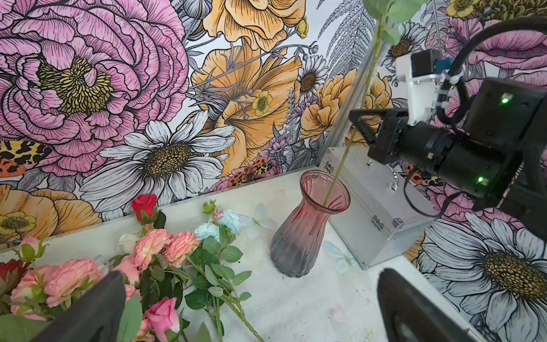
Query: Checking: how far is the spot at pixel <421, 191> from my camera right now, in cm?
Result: 75.1 centimeters
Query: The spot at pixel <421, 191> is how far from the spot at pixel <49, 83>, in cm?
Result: 85.7 centimeters
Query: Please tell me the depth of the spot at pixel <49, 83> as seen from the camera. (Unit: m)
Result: 0.350 meters
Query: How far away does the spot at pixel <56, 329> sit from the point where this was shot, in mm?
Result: 66 millimeters
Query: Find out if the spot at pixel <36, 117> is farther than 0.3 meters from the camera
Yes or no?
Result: yes
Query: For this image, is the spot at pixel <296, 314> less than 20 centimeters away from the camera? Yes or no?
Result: no
